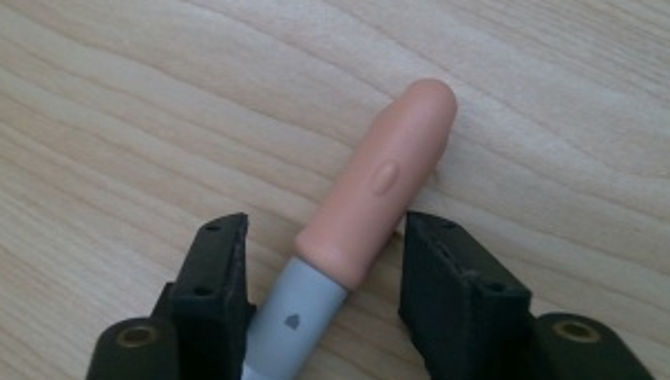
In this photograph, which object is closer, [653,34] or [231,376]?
[231,376]

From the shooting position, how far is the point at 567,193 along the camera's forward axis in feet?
0.381

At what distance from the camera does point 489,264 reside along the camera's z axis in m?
0.075

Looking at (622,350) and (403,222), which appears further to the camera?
(403,222)

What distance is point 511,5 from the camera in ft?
0.402

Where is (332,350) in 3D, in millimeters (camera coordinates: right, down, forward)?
(-1, 37, 110)

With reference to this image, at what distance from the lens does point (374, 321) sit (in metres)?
0.111

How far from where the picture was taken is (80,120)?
116mm

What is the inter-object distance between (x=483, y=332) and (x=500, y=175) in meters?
0.056

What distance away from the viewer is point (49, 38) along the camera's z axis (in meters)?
0.119

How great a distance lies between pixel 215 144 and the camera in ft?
0.379

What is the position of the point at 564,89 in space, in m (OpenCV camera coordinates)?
(0.053, -0.023, 0.120)

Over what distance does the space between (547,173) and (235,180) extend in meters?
0.073

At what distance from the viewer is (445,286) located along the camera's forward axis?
0.249 feet

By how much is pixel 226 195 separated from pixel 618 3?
10.3cm

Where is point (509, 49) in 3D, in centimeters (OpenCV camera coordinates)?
(4.1, -3.3, 12.1)

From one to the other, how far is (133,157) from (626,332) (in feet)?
0.397

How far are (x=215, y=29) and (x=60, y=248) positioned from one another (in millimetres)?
67

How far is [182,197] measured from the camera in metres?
0.114
